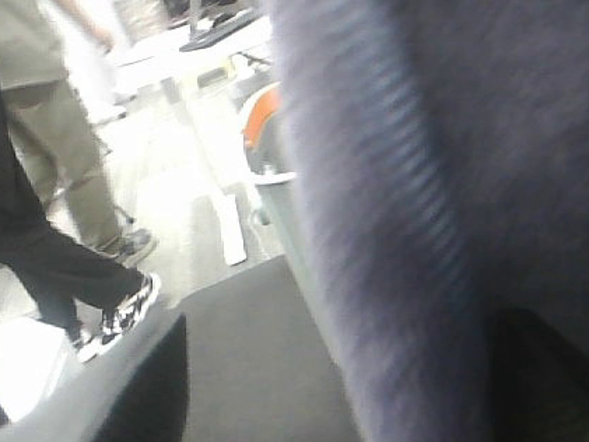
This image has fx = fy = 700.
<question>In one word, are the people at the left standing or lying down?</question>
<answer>Standing</answer>
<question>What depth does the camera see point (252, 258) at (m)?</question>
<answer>2.072 metres</answer>
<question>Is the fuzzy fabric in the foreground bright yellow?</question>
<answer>No, it's greyish purple.</answer>
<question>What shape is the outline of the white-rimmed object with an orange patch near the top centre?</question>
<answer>Rounded, curved</answer>
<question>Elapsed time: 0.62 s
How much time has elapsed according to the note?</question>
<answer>0.62 s</answer>
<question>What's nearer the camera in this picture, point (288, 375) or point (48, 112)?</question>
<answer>point (288, 375)</answer>
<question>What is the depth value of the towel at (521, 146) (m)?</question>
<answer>0.110 metres</answer>
